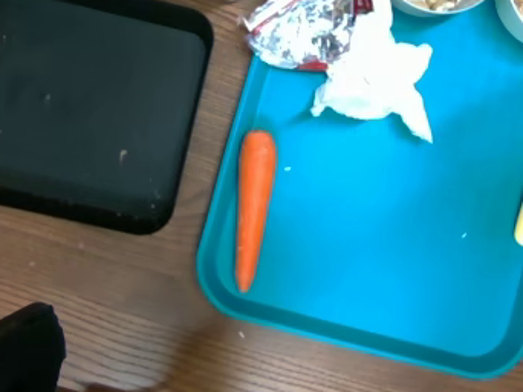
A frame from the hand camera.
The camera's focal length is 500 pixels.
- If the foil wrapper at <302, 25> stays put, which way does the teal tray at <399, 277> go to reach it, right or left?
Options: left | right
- left
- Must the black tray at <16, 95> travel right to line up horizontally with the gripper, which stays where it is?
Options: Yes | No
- Yes
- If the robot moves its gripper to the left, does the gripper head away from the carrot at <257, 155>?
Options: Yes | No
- No
